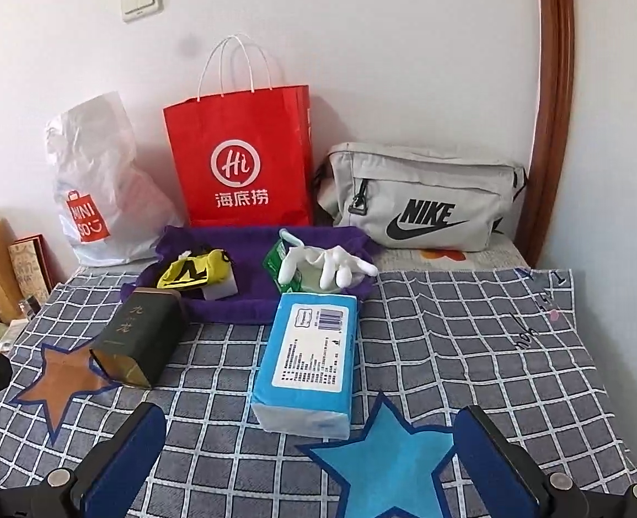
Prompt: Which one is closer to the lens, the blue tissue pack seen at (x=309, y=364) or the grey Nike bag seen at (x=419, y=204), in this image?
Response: The blue tissue pack

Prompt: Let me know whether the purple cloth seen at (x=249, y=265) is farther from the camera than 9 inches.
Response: Yes

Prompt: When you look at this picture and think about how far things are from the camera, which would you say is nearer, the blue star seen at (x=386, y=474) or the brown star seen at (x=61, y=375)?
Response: The blue star

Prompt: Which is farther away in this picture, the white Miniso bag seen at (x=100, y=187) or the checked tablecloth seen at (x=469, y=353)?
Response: The white Miniso bag

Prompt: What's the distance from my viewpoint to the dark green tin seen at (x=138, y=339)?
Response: 13.2 inches

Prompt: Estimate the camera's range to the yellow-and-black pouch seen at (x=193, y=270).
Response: 19.0 inches

